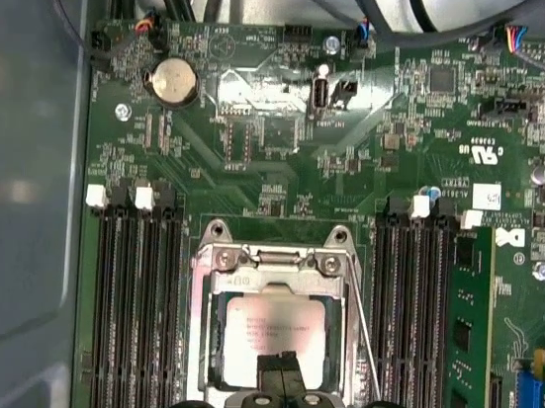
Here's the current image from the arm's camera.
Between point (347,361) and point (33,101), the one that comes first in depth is point (33,101).
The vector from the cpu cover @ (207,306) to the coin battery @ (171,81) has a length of 102 millimetres.
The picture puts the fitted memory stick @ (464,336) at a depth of 160 millimetres.
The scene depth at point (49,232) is 154 millimetres.
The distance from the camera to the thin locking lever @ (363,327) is 175 millimetres.
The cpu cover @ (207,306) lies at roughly 172 millimetres from the camera.
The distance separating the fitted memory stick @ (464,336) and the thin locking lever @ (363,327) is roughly 40 millimetres.
